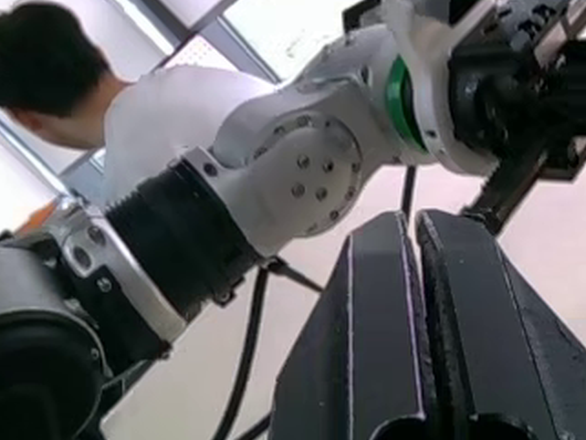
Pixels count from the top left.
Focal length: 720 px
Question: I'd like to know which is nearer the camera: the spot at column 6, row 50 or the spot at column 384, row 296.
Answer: the spot at column 384, row 296

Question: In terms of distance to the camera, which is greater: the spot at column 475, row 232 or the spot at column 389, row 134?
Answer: the spot at column 389, row 134

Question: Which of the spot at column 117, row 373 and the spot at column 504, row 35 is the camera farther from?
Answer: the spot at column 117, row 373

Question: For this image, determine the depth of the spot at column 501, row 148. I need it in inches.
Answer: about 9.9 inches

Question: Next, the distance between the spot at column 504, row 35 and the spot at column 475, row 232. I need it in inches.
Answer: about 7.0 inches

